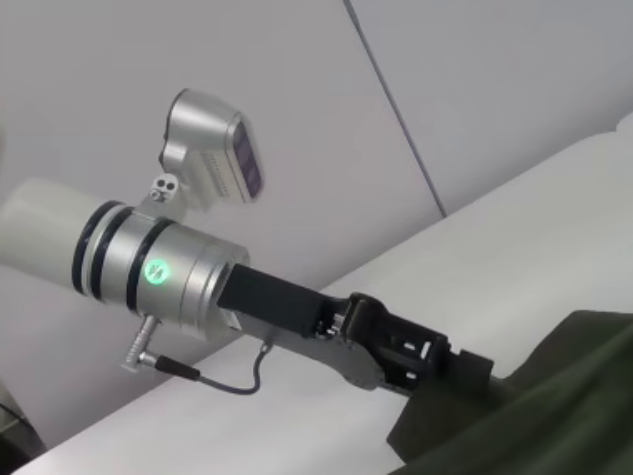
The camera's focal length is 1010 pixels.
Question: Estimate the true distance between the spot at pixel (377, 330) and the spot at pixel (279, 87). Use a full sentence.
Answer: The straight-line distance between the spot at pixel (377, 330) and the spot at pixel (279, 87) is 35.4 cm.

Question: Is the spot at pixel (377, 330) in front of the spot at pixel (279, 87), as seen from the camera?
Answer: Yes.

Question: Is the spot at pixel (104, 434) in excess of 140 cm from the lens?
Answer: No.

